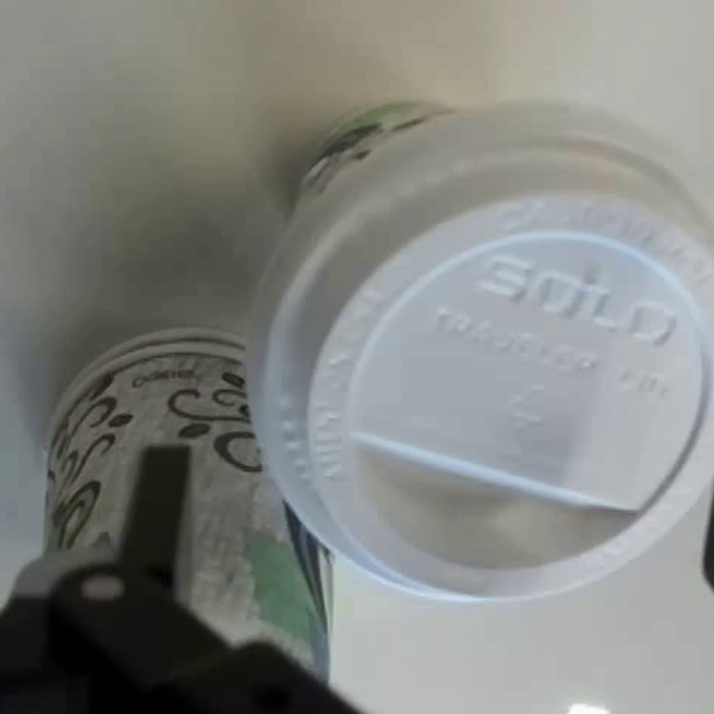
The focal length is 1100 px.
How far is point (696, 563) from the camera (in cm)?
34.7
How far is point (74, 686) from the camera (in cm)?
11.3
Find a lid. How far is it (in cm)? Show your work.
Pixel: (502, 354)
Edges: (499, 107), (499, 599)
Apparent size = 599 - 107 = 492 px
True size ~ 8.7 cm
Distance = focal length * true size / apparent size = 1100 * 8.7 / 492 = 19.5 cm
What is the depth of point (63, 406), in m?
0.32
